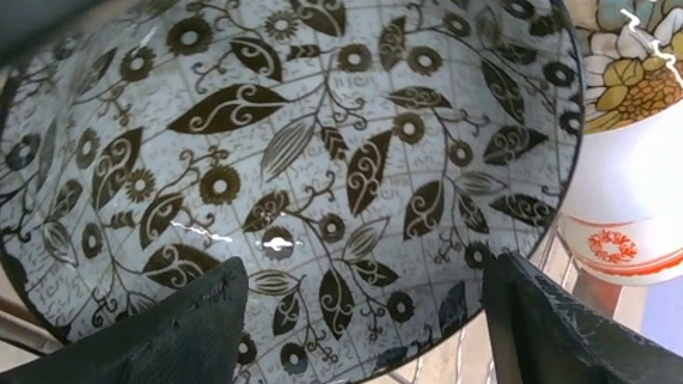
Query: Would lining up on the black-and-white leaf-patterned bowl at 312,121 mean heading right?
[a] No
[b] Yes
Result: [a] No
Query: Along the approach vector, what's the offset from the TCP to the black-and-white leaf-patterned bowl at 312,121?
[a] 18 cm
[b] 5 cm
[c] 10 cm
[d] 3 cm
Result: [d] 3 cm
